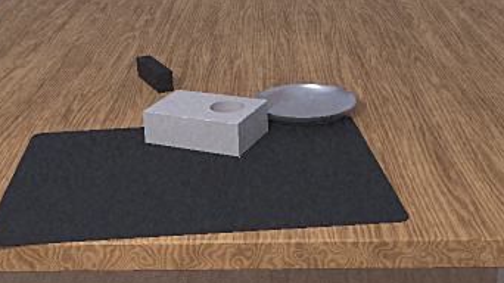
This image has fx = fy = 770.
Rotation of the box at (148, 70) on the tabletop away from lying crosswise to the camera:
64°
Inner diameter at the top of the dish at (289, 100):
12 cm
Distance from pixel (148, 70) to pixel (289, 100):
21 cm
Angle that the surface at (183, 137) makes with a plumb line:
0°
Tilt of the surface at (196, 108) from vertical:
90°
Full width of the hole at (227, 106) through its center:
4 cm
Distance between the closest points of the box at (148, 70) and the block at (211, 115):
10 cm
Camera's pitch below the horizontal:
22°
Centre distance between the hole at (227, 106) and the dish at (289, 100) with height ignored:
11 cm
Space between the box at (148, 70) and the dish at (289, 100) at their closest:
14 cm
